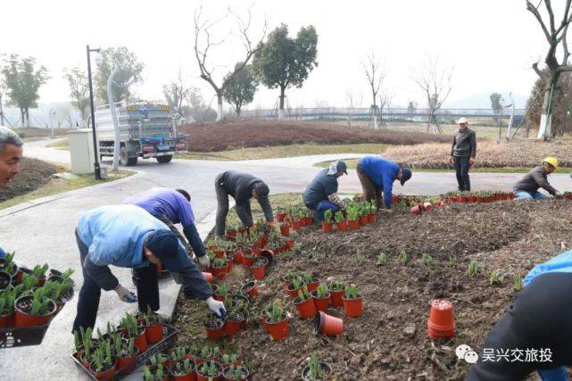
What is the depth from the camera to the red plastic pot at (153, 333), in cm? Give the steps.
Edge pixels: (154, 324), (154, 344)
Real span across the view ≈ 16.7 cm
Span in the image = 344 - 324 = 20 px
Focal length ≈ 410 px
Depth = focal length · real span / span in the image = 410 · 16.7 / 20 = 342.4 cm
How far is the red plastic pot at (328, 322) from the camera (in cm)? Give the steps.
Edge pixels: (313, 324), (343, 324)
Real span across the view ≈ 24.5 cm
Span in the image = 343 - 313 = 30 px
Depth = focal length · real span / span in the image = 410 · 24.5 / 30 = 334.8 cm
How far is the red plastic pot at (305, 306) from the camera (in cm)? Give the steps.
Edge pixels: (297, 311), (315, 304)
Real span across the view ≈ 17.0 cm
Span in the image = √((315 - 297)² + (311 - 304)²) = 19 px
Depth = focal length · real span / span in the image = 410 · 17.0 / 19 = 366.8 cm
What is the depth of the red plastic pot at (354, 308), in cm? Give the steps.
Edge pixels: (343, 307), (363, 307)
Real span across the view ≈ 17.3 cm
Span in the image = 363 - 343 = 20 px
Depth = focal length · real span / span in the image = 410 · 17.3 / 20 = 354.6 cm
